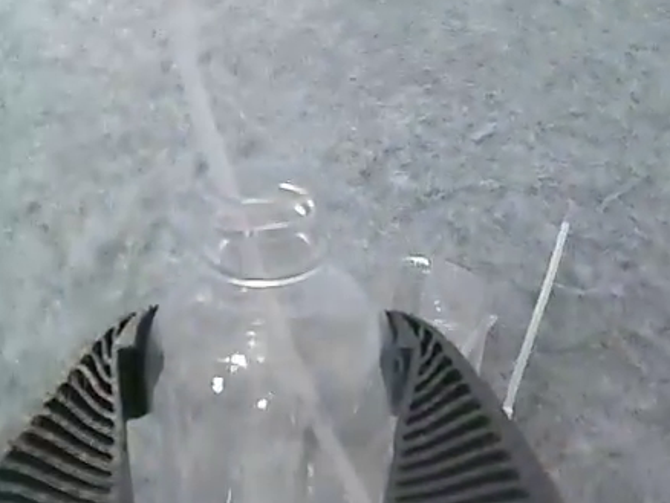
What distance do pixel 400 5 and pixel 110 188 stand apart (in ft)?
0.602

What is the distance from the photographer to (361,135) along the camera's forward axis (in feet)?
1.013

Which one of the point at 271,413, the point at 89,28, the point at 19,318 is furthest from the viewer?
the point at 89,28

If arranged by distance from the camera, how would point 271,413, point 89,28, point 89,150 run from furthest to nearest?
1. point 89,28
2. point 89,150
3. point 271,413

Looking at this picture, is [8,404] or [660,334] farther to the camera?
[660,334]

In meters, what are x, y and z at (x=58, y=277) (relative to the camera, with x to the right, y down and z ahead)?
(-0.104, 0.010, 0.257)

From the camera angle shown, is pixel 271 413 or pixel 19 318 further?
pixel 19 318

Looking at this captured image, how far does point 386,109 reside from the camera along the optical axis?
319 millimetres

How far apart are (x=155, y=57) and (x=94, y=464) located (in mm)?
266

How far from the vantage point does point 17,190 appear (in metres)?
0.276

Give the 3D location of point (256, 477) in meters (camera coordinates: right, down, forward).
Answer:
(-0.023, 0.066, 0.206)

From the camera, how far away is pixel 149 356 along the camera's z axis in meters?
0.119

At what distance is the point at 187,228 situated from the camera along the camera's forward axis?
27.2 cm

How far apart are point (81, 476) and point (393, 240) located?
0.663 feet

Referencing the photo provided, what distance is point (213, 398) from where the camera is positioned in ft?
0.701

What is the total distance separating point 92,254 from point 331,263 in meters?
0.092

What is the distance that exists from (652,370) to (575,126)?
0.120 metres

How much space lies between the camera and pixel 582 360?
0.262 meters

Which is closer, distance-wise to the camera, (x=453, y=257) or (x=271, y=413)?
(x=271, y=413)

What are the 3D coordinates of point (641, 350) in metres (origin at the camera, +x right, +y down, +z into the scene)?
(0.114, 0.037, 0.267)

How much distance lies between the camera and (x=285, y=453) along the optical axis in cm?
20.9

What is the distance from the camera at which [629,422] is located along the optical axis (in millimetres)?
252

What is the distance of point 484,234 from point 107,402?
0.209 meters
